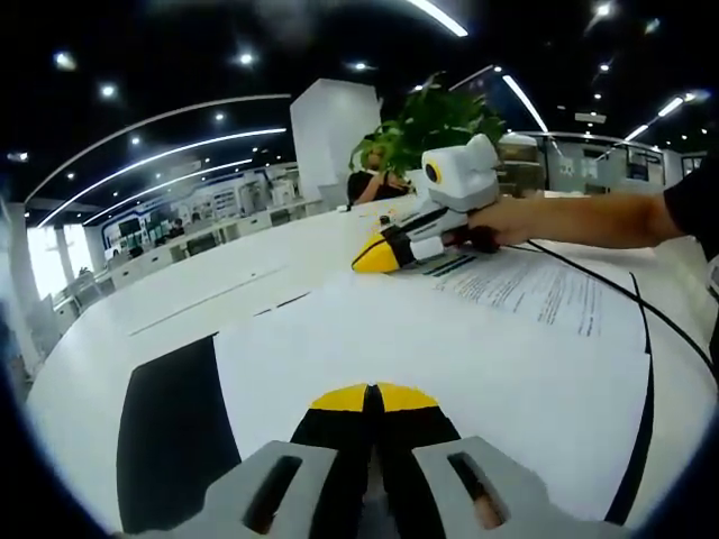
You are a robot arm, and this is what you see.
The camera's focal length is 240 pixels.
Query: What depth does the camera see the spot at pixel (371,318) at?
Result: Approximately 7.7in.
Query: What depth does the camera see the spot at pixel (467,199) at?
Result: Approximately 8.5in.
Query: What depth does the camera see the spot at pixel (538,109) at?
Result: Approximately 124.0in.
Query: What depth does the camera see the spot at pixel (236,130) at?
Result: Approximately 136.4in.
Query: What depth does the camera see the spot at pixel (199,375) at?
Result: Approximately 5.6in.
Query: What depth does the camera see the spot at pixel (487,110) at?
Result: Approximately 15.7in.
